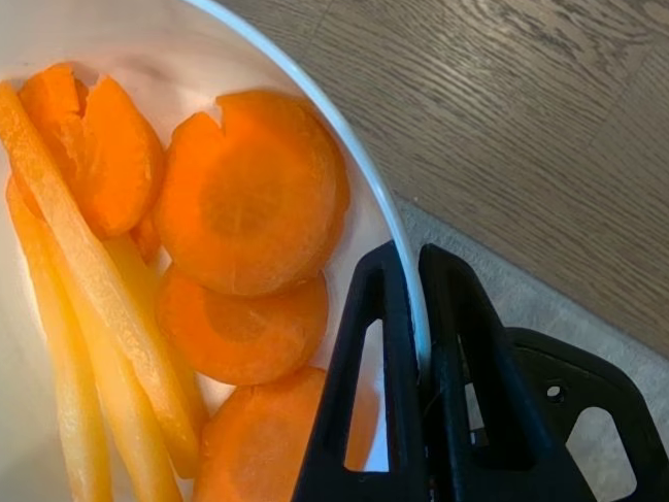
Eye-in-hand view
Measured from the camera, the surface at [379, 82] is twenty-seven inches away.
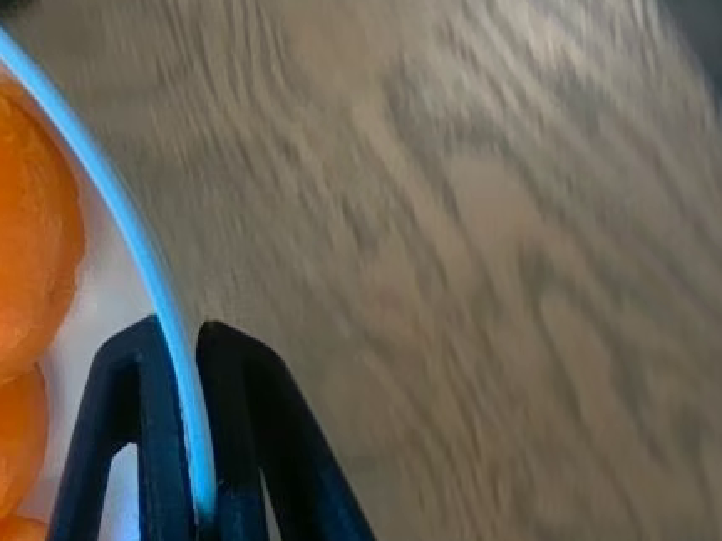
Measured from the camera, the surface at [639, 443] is twenty-six inches away.
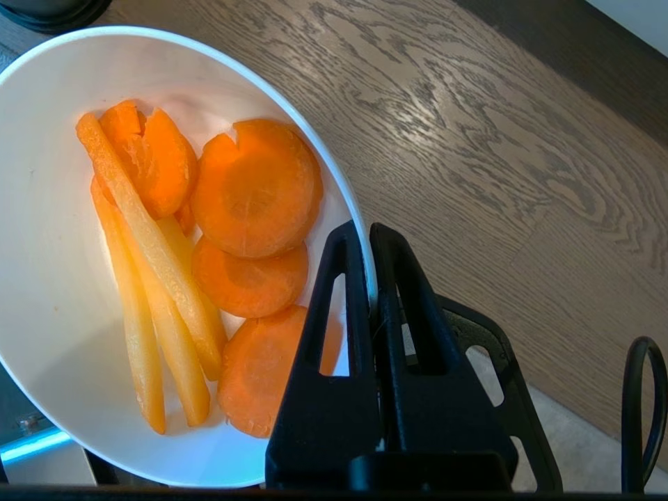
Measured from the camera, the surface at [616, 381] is twenty-nine inches away.
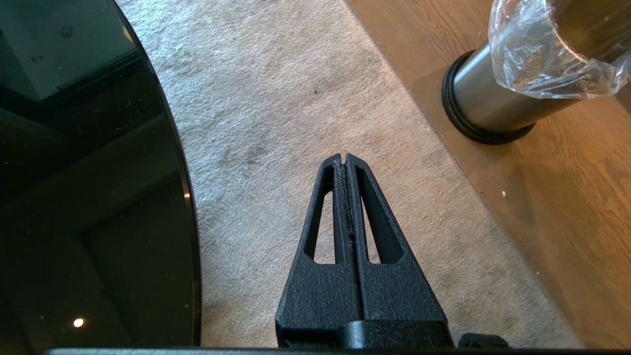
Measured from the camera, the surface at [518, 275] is twenty-seven inches away.
